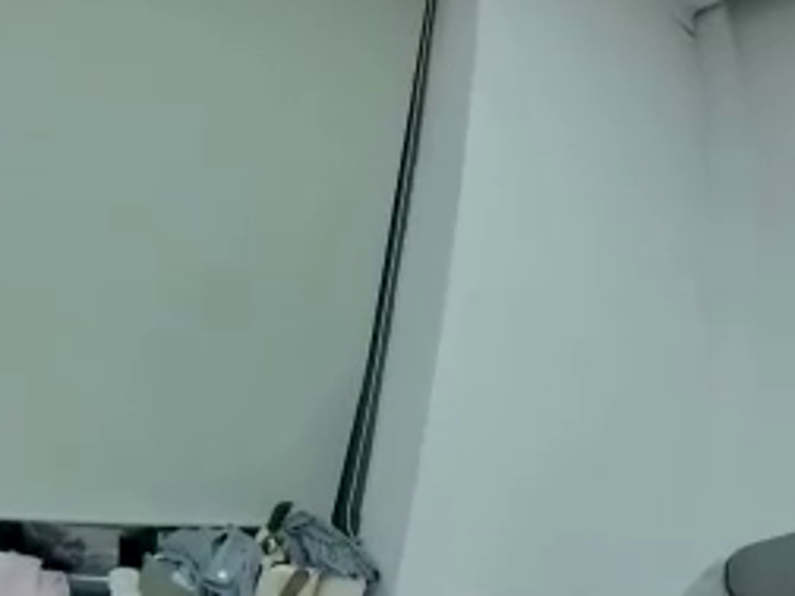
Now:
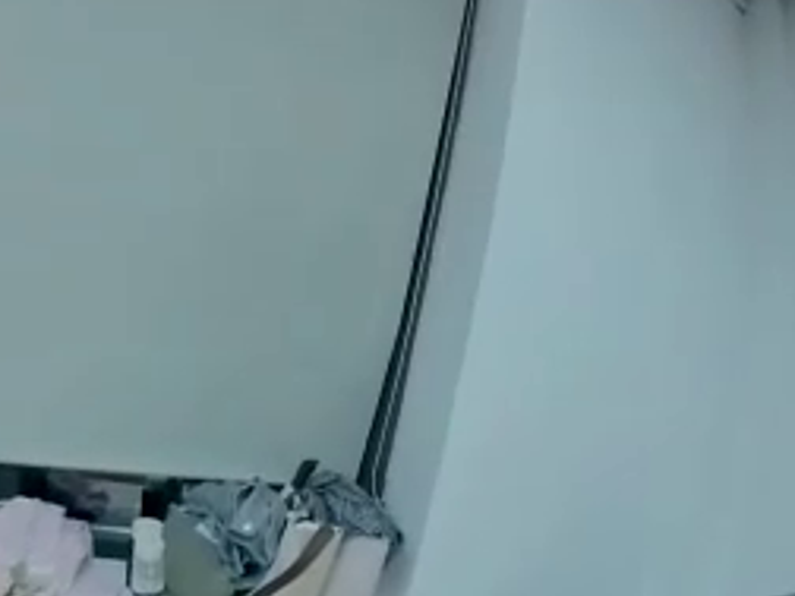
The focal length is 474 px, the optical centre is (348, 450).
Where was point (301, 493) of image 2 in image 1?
[276, 536]
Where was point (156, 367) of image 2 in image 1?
[126, 417]
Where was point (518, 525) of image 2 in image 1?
[494, 556]
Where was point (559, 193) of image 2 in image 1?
[517, 228]
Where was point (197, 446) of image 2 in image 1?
[170, 493]
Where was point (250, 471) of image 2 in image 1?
[225, 516]
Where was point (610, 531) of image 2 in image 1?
[586, 555]
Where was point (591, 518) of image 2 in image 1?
[566, 544]
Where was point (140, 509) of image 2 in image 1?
[117, 557]
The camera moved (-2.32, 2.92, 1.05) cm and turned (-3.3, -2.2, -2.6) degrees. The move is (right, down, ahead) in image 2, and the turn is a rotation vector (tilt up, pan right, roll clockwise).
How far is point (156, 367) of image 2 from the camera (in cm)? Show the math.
In image 1: (126, 417)
Lens distortion: too large to triangulate
Estimated depth ~ 95.2 cm
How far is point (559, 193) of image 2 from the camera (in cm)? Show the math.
In image 1: (517, 228)
Lens distortion: too large to triangulate
Estimated depth ~ 91.7 cm
